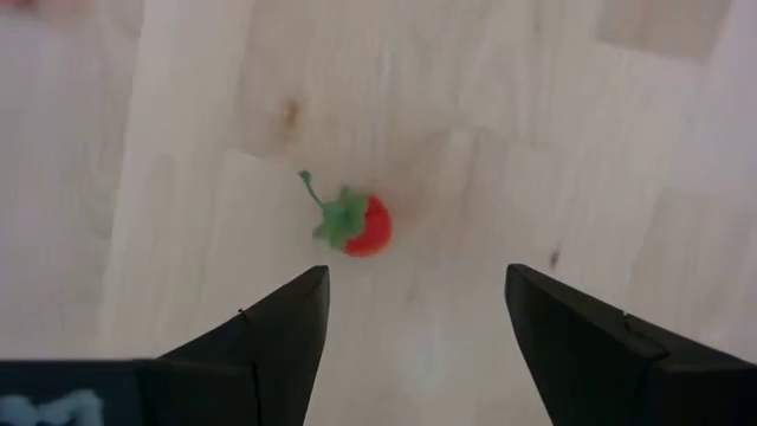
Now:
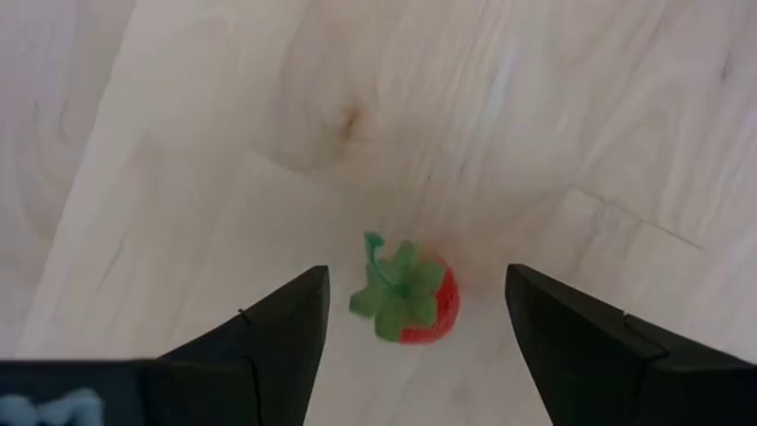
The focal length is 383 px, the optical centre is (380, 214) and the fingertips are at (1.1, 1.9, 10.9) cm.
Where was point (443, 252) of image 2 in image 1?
[374, 193]
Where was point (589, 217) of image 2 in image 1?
[469, 145]
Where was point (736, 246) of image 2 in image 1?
[577, 147]
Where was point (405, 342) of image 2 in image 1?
[354, 254]
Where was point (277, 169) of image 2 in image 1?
[248, 158]
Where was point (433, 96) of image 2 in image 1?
[342, 85]
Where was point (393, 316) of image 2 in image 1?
[340, 234]
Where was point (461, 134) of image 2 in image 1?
[368, 106]
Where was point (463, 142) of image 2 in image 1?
[370, 111]
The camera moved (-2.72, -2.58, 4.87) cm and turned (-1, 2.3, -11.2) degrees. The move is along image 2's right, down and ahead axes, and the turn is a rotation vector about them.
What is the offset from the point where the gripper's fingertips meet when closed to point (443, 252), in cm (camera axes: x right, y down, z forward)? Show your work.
Same point in image 1: (374, 193)
Lens distortion: small
Without the rotation = (374, 193) rotated by (1, -2.3, 11.2) degrees = (364, 184)
Parallax in x = 364 - 443 = -79 px
Pixels from centre = 364 - 380 = -16 px
Depth = (focal length * move right - pixels from centre * move ahead) / parallax = (383 * (-2.72) - (-16) * 4.87) / (-79) = (-1041.76 - (-77.92)) / (-79) = -963.84 / (-79) = 12.2 cm
Right of the camera = (x - centre x) * depth / focal length = (443 - 380) * 12.2 / 383 = 2.0 cm
Down from the camera = (y - centre y) * depth / focal length = (252 - 214) * 12.2 / 383 = 1.2 cm
Offset = (right, down, depth) - fingertips = (2.0, 1.2, 12.2) - (1.1, 1.9, 10.9) = (0.9, -0.7, 1.3) cm
Between the fingers? maybe
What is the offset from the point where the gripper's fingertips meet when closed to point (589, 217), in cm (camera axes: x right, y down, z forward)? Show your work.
Same point in image 1: (469, 145)
Lens distortion: small
Without the rotation = (469, 145) rotated by (1, -2.3, 11.2) degrees = (465, 156)
Parallax in x = 465 - 589 = -124 px
Pixels from centre = 465 - 380 = 85 px
Depth = (focal length * move right - pixels from centre * move ahead) / parallax = (383 * (-2.72) - 85 * 4.87) / (-124) = (-1041.76 - 413.95) / (-124) = -1455.71 / (-124) = 11.7 cm
Right of the camera = (x - centre x) * depth / focal length = (589 - 380) * 11.7 / 383 = 6.4 cm
Down from the camera = (y - centre y) * depth / focal length = (217 - 214) * 11.7 / 383 = 0.1 cm
Offset = (right, down, depth) - fingertips = (6.4, 0.1, 11.7) - (1.1, 1.9, 10.9) = (5.3, -1.8, 0.8) cm
Between the fingers? no
